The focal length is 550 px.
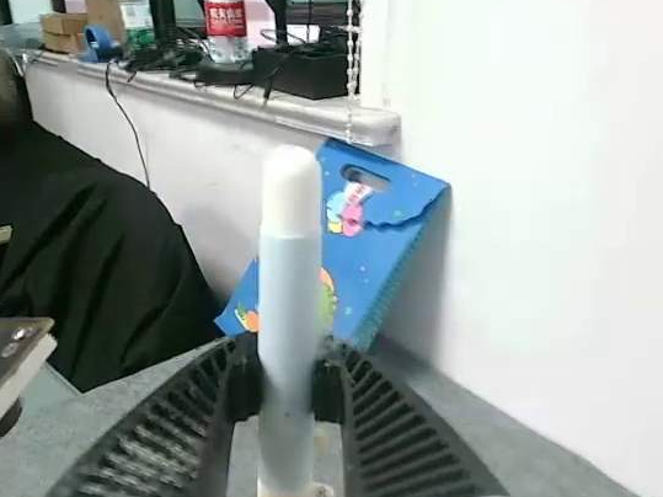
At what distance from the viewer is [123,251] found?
32.80 inches

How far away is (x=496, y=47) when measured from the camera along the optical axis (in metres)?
0.486

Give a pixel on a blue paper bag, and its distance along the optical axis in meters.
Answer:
[394,222], 0.568 meters

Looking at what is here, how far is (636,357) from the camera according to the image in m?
0.447

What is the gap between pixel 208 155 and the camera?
1007mm

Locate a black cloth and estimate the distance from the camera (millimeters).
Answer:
(91,276), 866 millimeters

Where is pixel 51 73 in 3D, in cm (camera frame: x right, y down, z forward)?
(-89.5, -56.0, 176.3)

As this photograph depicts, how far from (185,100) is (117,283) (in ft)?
1.286

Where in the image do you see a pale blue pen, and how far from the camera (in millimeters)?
(288, 266), 118 millimeters

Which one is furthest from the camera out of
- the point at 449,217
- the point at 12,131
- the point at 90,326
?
the point at 12,131

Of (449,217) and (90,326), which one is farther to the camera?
(90,326)

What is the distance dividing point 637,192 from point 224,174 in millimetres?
704

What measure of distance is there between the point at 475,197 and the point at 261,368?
0.445 metres

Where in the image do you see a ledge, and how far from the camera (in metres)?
(228, 97), 0.866 metres

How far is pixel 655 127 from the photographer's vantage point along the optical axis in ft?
1.311

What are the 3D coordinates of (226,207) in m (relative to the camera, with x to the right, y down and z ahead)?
(-0.188, -0.074, 0.993)

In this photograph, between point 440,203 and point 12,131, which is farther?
point 12,131

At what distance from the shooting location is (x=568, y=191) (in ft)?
1.511

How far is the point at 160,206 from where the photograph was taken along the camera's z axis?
33.17 inches

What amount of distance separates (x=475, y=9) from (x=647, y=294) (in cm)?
28.1

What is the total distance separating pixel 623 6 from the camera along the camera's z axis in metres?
0.398

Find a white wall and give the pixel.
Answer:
(559, 190)

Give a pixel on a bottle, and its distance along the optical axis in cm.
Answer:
(223,0), 92.2 cm
